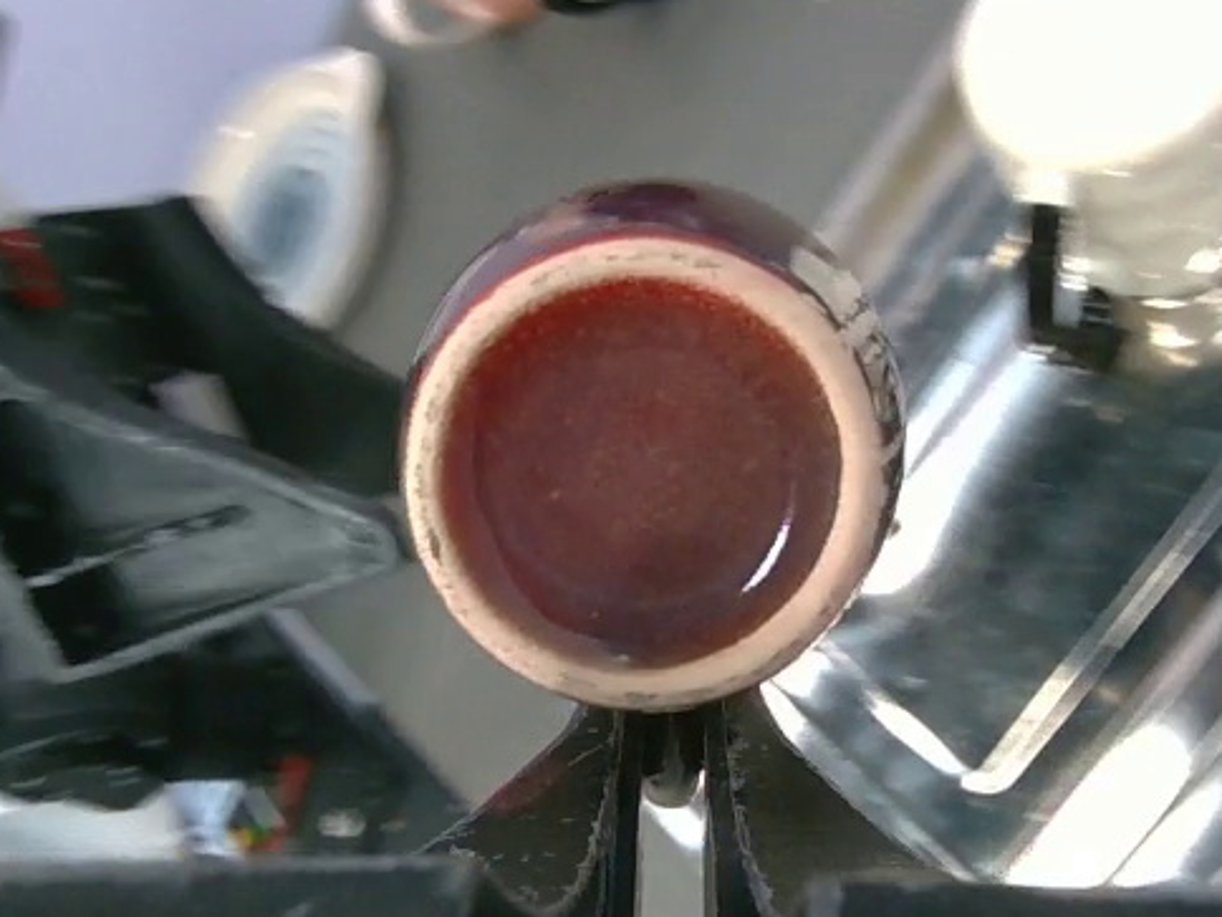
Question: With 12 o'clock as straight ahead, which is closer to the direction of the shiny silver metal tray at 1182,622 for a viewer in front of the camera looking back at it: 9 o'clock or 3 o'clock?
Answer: 9 o'clock

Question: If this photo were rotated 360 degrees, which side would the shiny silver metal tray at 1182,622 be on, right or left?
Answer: right

